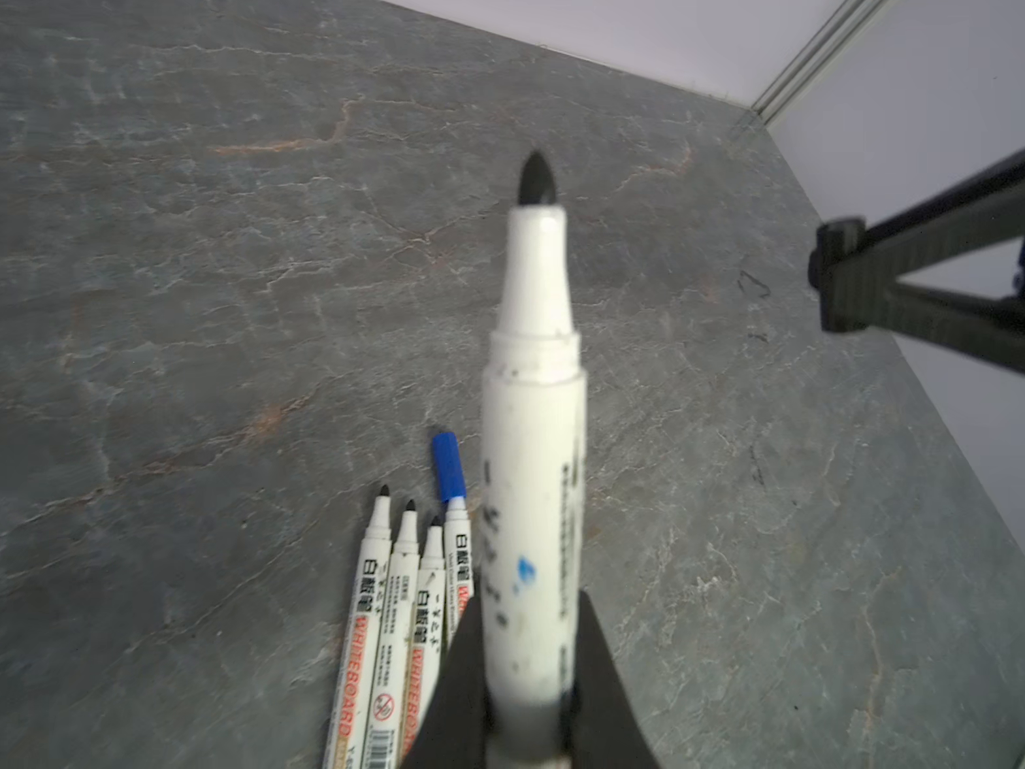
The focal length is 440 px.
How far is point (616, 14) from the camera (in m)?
0.503
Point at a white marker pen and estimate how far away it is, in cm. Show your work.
Location: (532, 375)
Endpoints: (482, 458), (583, 460)
Apparent span = √((583 − 482)² + (460 − 458)²) = 101 px
Real span ≈ 1.3 cm
Depth = focal length × real span / apparent span = 440 × 1.3 / 101 = 5.7 cm
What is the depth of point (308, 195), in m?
0.283
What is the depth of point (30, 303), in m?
0.201
